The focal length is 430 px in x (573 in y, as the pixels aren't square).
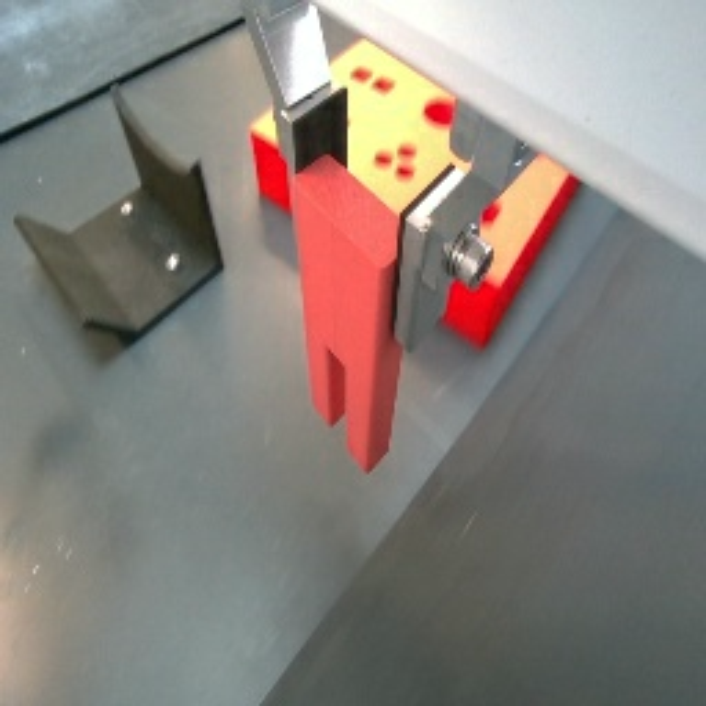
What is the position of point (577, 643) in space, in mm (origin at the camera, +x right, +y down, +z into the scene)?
(71, 66, 130)

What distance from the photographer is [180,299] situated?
329 mm

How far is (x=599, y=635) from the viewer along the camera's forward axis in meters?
0.127

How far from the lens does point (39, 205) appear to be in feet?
1.301

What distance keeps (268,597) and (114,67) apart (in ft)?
1.621

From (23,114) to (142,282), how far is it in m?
0.265

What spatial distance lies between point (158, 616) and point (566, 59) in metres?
0.251

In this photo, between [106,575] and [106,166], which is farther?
[106,166]

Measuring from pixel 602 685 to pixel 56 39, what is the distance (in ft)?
2.032

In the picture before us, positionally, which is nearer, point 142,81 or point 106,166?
point 106,166

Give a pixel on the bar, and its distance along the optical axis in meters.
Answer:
(348,310), 0.140 meters

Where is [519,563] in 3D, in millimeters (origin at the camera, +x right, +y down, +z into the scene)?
(68, 61, 165)

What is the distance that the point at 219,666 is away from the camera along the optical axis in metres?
0.215

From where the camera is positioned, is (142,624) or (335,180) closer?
(335,180)

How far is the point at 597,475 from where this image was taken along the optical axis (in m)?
0.172

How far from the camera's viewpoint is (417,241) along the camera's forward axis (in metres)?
0.105

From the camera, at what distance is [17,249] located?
0.367m

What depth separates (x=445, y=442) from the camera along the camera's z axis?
0.274 metres
